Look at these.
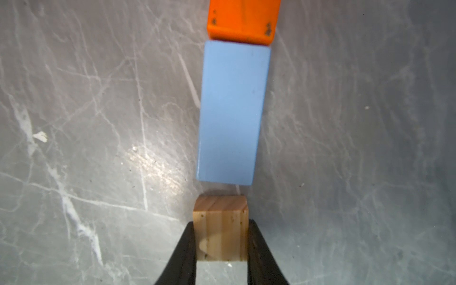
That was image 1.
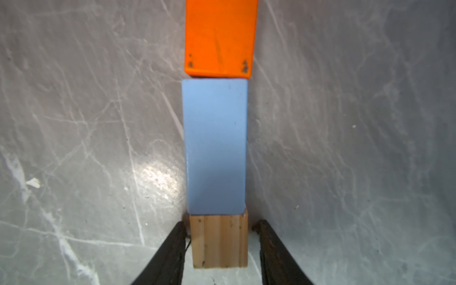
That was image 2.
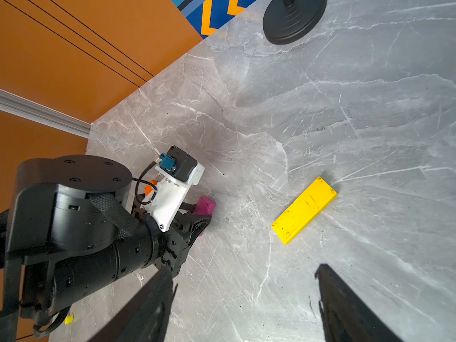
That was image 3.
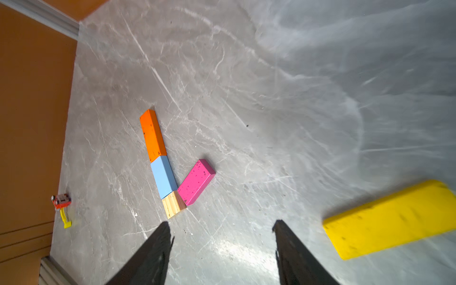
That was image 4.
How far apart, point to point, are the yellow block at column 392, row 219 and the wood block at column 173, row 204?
24.4 cm
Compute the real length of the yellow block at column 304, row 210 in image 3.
9.0 cm
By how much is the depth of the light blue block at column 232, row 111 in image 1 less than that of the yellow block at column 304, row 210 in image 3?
17.2 cm
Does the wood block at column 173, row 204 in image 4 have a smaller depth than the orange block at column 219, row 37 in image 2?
No
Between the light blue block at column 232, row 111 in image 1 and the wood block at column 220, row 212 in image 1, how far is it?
5.0 cm
